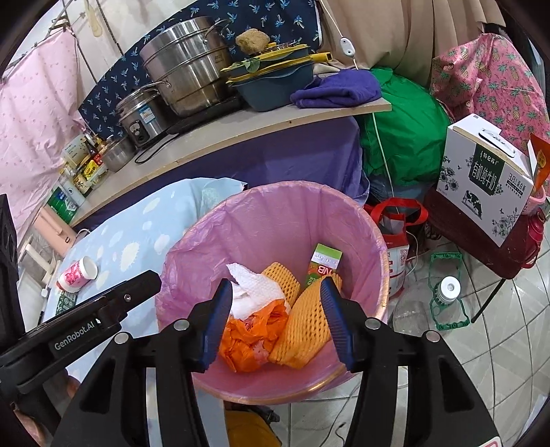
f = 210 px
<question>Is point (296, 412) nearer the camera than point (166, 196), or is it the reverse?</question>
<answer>Point (166, 196).</answer>
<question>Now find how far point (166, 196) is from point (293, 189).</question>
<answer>Approx. 29.3 cm.</answer>
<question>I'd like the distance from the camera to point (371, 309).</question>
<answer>Approx. 14.4 cm.</answer>
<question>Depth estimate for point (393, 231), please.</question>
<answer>Approx. 65.2 cm.</answer>
